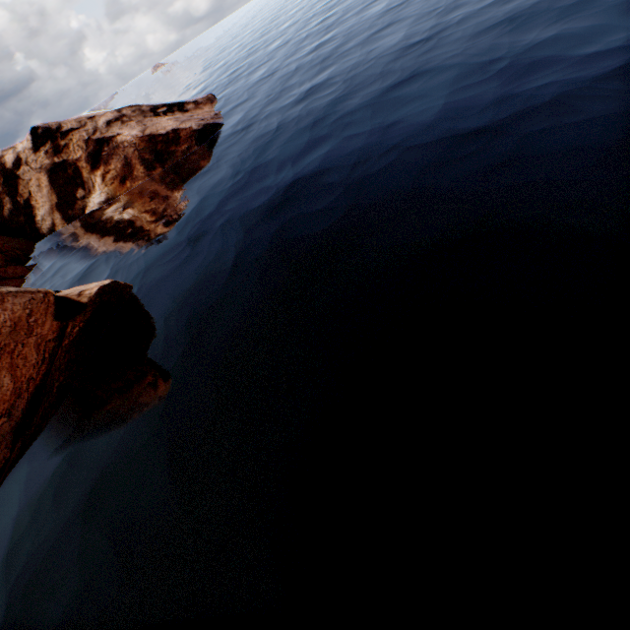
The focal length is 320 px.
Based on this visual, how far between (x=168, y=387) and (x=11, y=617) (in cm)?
844

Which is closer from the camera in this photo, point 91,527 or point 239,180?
point 91,527

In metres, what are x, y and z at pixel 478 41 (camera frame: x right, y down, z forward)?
(12.22, -20.37, 23.48)

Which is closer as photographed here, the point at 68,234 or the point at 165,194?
the point at 165,194

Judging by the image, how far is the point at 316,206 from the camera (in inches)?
731

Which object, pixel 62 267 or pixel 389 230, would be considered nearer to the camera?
pixel 389 230

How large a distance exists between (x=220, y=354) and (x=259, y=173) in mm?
17331

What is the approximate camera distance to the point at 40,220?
138 ft

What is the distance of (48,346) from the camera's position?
15.6 meters

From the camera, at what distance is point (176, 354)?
50.4ft

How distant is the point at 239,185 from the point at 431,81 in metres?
16.1

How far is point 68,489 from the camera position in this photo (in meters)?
12.8

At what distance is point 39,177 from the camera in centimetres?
3972

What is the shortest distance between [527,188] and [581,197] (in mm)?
1896

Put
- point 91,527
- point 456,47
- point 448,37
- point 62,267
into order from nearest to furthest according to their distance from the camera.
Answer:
point 91,527, point 456,47, point 448,37, point 62,267

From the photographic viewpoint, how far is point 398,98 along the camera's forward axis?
76.2 ft

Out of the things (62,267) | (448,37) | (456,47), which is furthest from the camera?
(62,267)

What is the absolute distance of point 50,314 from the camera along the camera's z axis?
608 inches

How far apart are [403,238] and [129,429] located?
14450 millimetres

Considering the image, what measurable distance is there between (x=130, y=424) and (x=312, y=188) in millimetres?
16383

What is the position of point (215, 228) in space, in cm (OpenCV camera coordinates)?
(-710, -612, 2239)

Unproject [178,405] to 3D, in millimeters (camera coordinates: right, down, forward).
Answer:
(-5728, 3784, 13234)

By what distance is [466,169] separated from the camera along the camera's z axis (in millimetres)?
14945
